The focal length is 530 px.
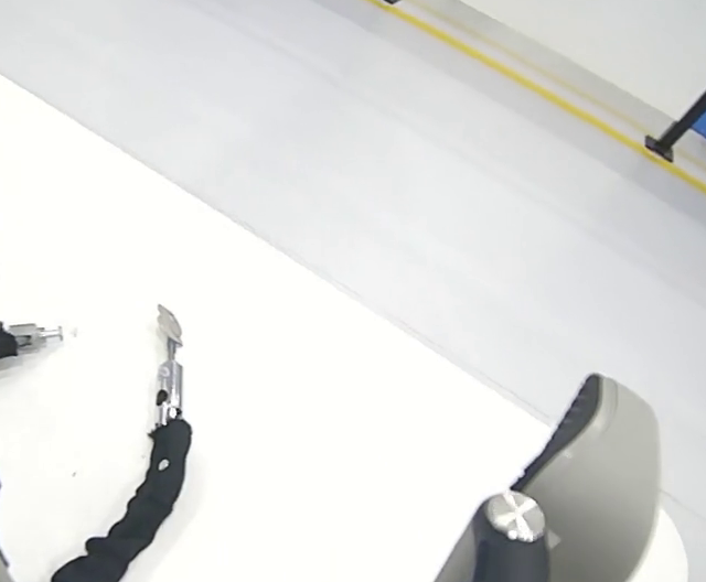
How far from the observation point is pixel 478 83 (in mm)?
2441

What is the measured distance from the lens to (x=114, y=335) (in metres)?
0.35

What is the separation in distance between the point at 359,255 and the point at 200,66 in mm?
897

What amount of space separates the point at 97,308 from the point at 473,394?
0.31 m

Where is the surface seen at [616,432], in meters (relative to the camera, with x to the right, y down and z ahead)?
(0.045, 0.025, 0.097)

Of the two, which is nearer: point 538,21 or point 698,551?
point 698,551

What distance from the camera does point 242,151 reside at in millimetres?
1595

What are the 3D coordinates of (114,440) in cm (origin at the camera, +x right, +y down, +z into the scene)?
(-15.3, 9.5, 30.5)

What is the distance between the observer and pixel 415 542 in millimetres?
346

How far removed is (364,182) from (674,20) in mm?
1588

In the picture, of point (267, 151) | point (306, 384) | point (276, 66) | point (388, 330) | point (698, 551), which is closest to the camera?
point (306, 384)

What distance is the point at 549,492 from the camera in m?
0.09

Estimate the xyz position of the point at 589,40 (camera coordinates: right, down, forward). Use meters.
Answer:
(0.977, -1.044, 2.560)

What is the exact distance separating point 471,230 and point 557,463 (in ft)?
5.57

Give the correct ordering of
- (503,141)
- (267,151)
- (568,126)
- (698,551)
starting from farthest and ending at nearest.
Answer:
1. (568,126)
2. (503,141)
3. (267,151)
4. (698,551)

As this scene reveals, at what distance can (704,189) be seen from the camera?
8.451 ft

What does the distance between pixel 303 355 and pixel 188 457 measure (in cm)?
12.6

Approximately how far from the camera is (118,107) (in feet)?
5.00

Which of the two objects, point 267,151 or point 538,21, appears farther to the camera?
point 538,21

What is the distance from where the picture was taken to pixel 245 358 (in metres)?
0.39

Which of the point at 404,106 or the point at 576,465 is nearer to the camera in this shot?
the point at 576,465

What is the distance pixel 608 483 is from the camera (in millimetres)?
91

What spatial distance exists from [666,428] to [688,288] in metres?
0.68
